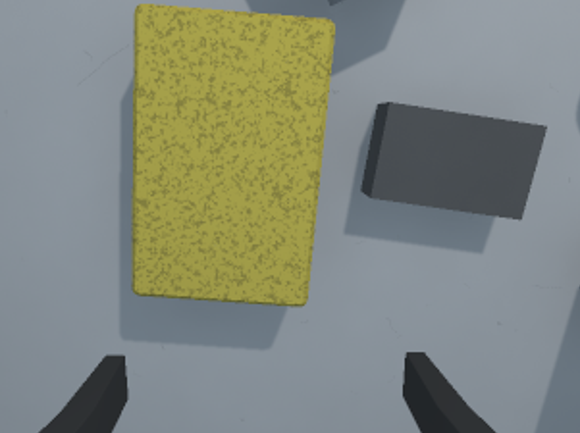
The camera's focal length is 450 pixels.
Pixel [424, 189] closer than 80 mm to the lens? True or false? False
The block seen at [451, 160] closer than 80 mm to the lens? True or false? False
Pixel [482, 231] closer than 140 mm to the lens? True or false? False
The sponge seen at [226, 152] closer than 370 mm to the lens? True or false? True
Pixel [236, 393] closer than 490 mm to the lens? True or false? True
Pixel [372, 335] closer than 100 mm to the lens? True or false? False
